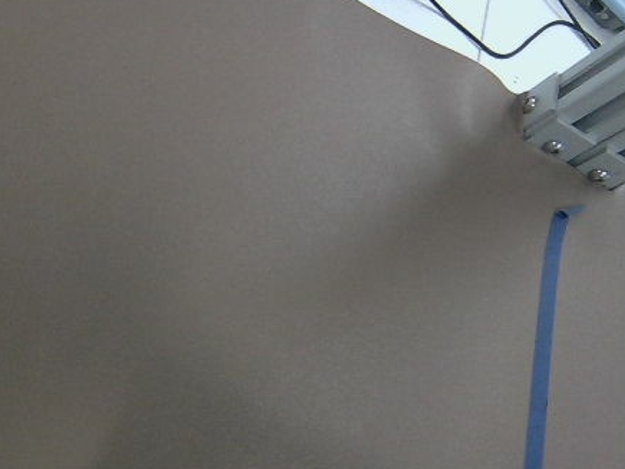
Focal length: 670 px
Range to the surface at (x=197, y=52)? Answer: I'd say 28.3 cm.
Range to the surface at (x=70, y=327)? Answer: I'd say 21.9 cm.
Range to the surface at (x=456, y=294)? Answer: I'd say 30.3 cm.
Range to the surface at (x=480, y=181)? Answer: I'd say 33.5 cm.
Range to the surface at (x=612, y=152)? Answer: I'd say 34.8 cm.
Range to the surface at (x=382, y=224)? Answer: I'd say 29.8 cm.
